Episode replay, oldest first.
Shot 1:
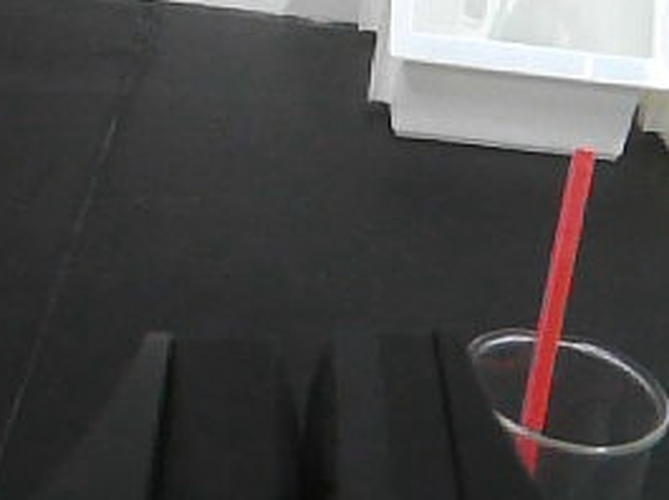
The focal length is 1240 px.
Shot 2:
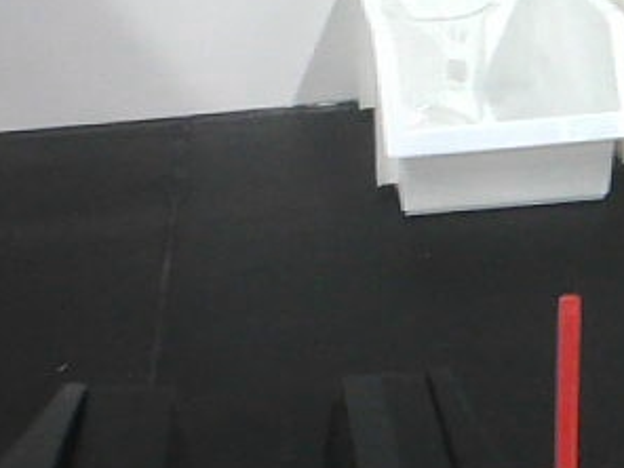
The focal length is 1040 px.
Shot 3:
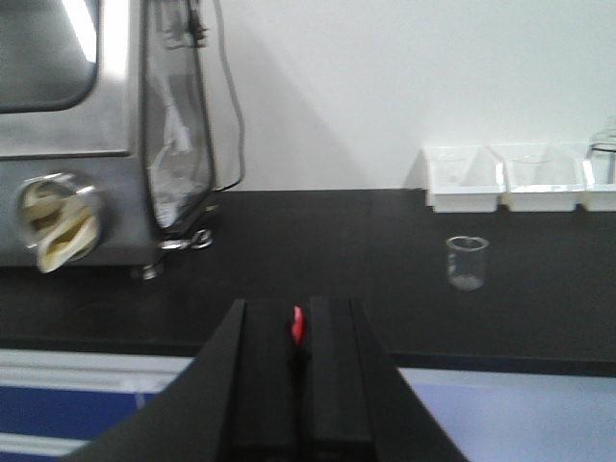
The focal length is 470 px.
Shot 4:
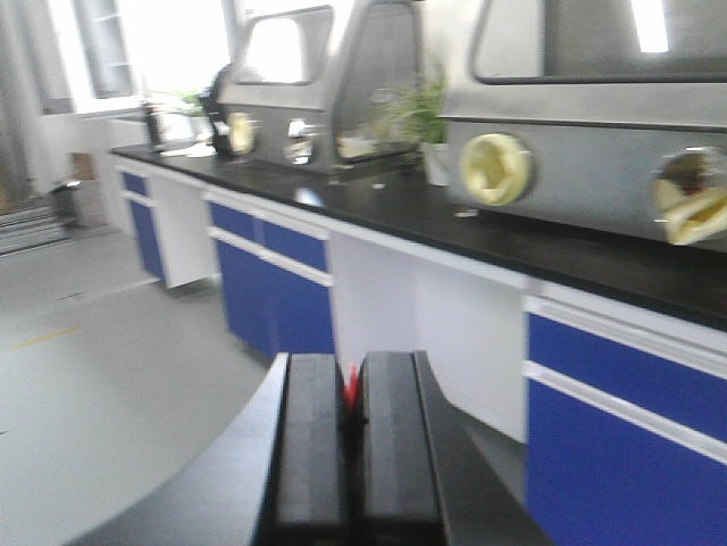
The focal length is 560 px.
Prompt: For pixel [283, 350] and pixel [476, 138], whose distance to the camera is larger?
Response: pixel [283, 350]

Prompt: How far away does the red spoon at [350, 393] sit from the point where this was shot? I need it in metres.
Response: 0.108 meters

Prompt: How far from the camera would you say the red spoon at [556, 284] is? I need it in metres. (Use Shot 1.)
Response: 0.379 meters

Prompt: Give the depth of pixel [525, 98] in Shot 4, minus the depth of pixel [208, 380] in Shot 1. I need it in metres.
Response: 0.987 meters

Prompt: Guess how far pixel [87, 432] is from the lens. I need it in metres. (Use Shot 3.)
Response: 0.763 meters

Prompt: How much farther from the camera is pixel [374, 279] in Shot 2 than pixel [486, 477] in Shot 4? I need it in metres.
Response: 0.525 meters

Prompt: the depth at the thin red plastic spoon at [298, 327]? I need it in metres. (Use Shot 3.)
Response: 0.108 meters

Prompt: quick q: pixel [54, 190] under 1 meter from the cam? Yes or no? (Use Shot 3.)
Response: yes

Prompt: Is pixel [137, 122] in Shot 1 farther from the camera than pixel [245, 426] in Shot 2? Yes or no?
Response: yes

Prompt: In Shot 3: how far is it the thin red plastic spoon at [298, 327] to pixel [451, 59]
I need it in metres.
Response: 1.190 meters

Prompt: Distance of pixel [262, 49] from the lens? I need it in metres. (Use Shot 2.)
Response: 0.824 meters

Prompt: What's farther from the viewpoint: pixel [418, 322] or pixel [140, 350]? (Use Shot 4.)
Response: pixel [140, 350]

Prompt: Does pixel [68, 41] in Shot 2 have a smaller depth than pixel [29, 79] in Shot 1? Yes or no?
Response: no

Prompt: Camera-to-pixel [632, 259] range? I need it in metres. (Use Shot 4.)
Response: 0.979 meters

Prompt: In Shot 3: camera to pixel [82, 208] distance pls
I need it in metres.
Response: 0.790 meters

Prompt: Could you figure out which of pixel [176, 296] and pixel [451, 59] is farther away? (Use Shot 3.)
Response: pixel [451, 59]

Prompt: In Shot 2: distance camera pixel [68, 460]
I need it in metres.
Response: 0.098 meters

